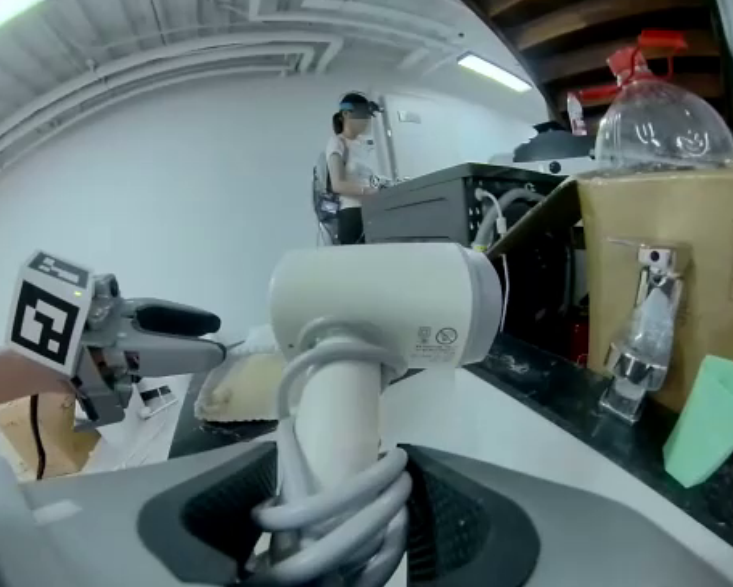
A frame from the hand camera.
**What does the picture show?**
A gripper holds a white hair dryer with its cord wrapped around the handle, in a white-walled room with a cardboard box, a large clear bottle and a person standing in the background.

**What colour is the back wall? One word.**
White

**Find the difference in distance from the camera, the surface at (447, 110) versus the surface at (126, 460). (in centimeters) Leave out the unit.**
160.6

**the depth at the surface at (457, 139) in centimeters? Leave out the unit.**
255.3

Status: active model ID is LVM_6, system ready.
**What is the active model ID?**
The active model ID is LVM_6.

